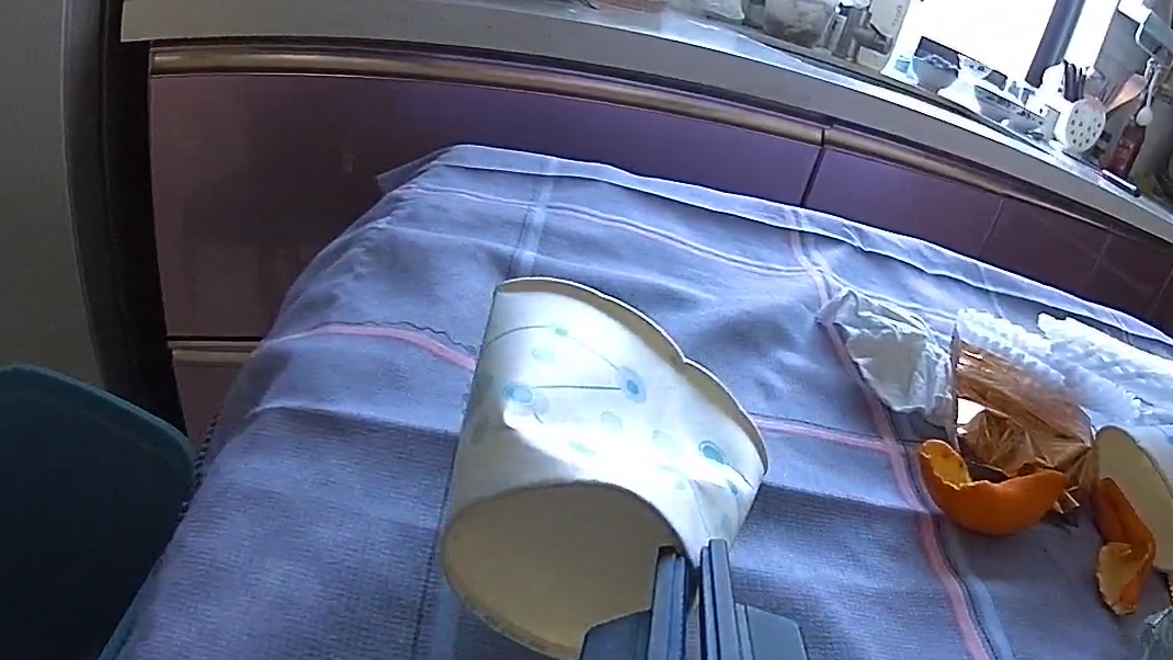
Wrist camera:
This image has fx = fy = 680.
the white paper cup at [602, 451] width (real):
0.062 m
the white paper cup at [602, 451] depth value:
0.130 m
